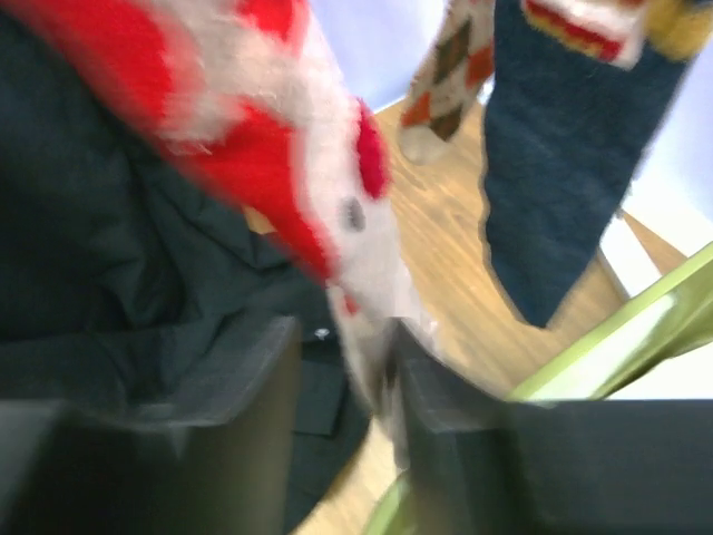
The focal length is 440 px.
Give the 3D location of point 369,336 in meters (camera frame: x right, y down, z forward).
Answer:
(0.003, 0.019, 0.127)

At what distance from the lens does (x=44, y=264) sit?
35.0 centimetres

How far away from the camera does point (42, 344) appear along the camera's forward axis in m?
0.326

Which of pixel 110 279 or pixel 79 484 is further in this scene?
pixel 110 279

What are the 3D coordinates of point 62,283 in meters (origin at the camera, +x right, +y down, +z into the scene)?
(-0.251, 0.012, 0.366)

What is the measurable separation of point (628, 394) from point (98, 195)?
0.449 m

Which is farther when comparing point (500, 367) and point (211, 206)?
point (211, 206)

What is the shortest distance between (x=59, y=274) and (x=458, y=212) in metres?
0.402

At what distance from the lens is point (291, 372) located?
0.130m

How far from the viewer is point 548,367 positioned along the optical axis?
233 mm

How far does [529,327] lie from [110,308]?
0.395m

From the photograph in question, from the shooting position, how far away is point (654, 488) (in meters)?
0.030

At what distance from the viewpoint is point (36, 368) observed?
1.040 feet

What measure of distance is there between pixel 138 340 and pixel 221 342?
77 millimetres

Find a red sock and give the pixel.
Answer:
(280, 180)

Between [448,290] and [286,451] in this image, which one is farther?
[448,290]

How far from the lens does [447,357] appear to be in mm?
417

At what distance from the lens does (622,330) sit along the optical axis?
0.797 feet
